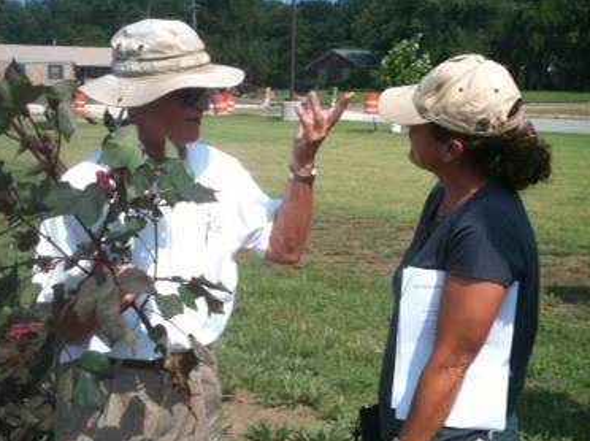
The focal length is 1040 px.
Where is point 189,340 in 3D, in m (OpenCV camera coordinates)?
(-0.25, 0.29, 2.47)

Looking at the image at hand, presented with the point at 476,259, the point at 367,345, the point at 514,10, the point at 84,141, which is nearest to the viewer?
the point at 476,259

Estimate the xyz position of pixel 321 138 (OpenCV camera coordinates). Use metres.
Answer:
(0.06, -0.20, 2.56)

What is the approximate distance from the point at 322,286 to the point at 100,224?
19.7 feet

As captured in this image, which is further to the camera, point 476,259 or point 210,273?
point 210,273

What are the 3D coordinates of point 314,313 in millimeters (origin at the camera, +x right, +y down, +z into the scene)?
(140, 656, 7326)

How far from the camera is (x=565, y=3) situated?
11.2m

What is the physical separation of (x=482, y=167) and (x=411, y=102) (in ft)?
0.70

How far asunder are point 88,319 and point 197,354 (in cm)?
39

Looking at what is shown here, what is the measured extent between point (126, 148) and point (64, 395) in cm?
70

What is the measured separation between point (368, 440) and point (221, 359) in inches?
141

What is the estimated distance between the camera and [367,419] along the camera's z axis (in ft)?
8.26

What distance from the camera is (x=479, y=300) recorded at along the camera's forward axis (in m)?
2.14

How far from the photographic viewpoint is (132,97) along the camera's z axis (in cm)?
248

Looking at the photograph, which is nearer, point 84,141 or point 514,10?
point 514,10

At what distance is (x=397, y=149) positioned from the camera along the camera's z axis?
2500 cm

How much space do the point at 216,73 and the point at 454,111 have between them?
63 cm

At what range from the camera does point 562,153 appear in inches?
930

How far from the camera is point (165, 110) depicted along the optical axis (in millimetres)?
2549

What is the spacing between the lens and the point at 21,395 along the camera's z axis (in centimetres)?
400

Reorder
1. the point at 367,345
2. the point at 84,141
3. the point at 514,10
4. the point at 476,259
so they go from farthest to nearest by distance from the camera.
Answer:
the point at 84,141 → the point at 514,10 → the point at 367,345 → the point at 476,259

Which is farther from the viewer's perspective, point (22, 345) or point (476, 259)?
point (22, 345)

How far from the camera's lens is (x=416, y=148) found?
234 cm
